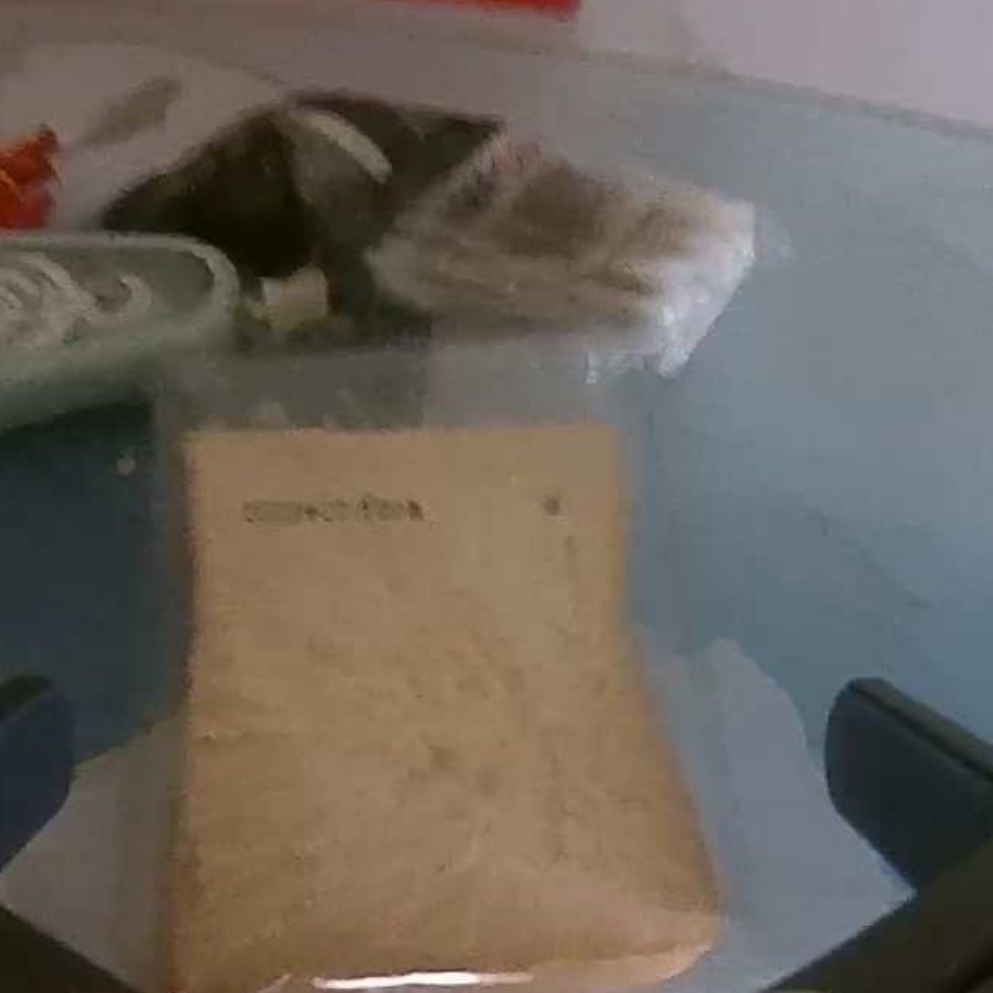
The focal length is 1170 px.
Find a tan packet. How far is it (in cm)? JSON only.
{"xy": [427, 711], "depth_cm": 17.1}
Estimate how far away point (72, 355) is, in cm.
22.7
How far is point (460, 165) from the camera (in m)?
0.25
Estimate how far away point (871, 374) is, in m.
0.26
